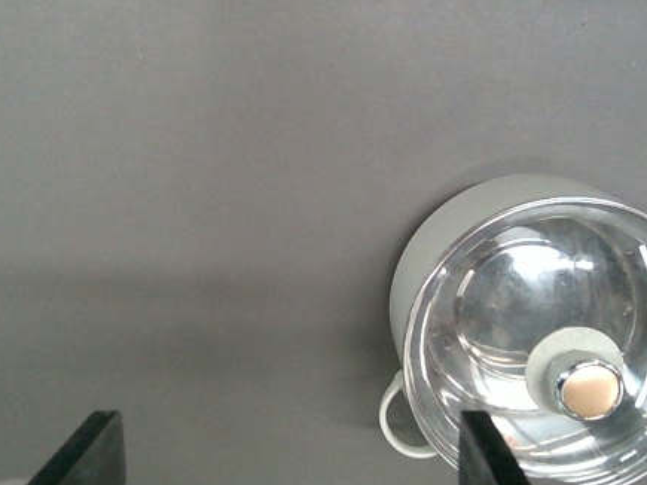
- How far into the scene is the knob near x=582, y=384, counting from the camera in centimeters? Just the number.
= 38.4
- In this picture, how far from the camera is the pale pot near x=478, y=217 in centimeters? Just the number.
= 43.9
- Estimate depth: the surface at x=554, y=243. Give it in centimeters. Just the number.
= 50.0
